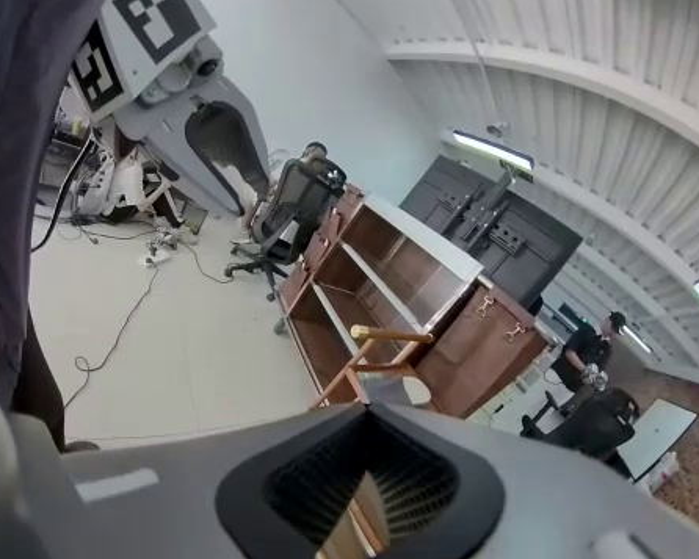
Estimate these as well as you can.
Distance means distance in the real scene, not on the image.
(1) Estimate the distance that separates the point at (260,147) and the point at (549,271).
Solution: In the real scene, the point at (260,147) and the point at (549,271) are separated by 4.9 ft, point to point.
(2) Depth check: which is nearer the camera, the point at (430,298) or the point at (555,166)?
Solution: Between the point at (430,298) and the point at (555,166), the one more in the foreground is the point at (430,298).
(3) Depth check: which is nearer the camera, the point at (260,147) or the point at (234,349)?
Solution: Of the point at (260,147) and the point at (234,349), the camera is closer to the point at (260,147).
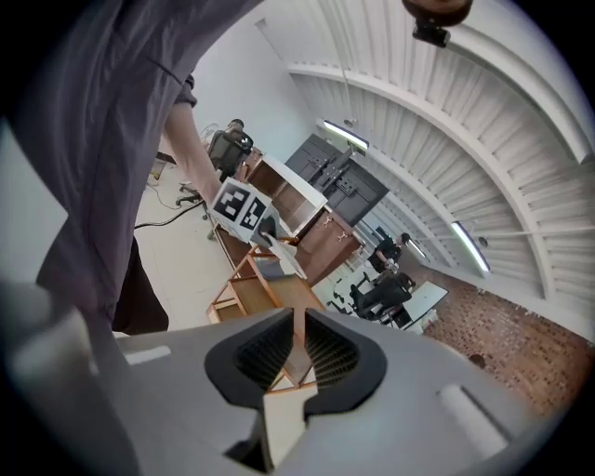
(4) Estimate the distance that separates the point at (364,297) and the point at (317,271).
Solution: In the real scene, the point at (364,297) and the point at (317,271) are separated by 4.2 ft, point to point.
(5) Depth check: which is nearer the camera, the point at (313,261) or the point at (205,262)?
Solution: Between the point at (313,261) and the point at (205,262), the one more in the foreground is the point at (313,261).
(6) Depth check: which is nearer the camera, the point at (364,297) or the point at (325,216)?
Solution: Of the point at (364,297) and the point at (325,216), the camera is closer to the point at (325,216).
